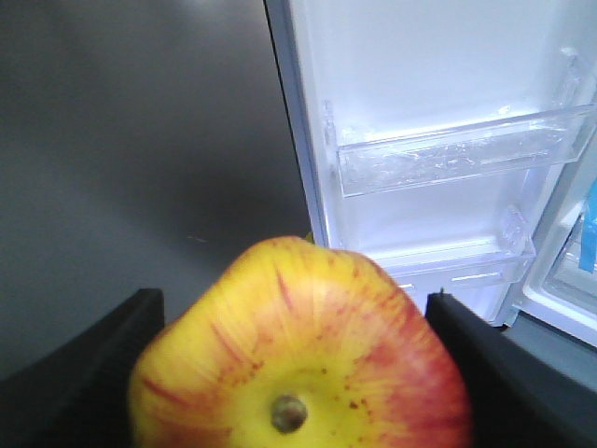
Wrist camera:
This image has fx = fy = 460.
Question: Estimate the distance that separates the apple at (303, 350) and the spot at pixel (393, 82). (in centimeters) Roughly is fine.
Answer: 46 centimetres.

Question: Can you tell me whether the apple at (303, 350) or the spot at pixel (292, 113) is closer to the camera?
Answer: The apple at (303, 350).

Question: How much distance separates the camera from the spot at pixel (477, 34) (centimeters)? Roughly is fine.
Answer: 47 centimetres.

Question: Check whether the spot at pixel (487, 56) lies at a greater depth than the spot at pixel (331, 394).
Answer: Yes.

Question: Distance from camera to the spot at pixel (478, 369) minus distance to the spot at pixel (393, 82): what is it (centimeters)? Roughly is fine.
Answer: -42 centimetres.

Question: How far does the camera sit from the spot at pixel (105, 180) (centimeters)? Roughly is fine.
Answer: 117 centimetres.

